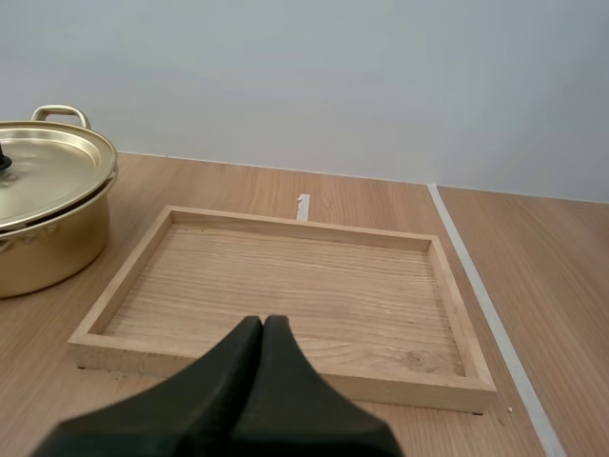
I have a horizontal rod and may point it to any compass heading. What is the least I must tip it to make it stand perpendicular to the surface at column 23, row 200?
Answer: 82 deg
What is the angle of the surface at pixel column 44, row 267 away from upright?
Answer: 11 deg
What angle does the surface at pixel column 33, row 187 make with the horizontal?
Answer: 9 deg
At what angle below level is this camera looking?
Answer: 35 deg
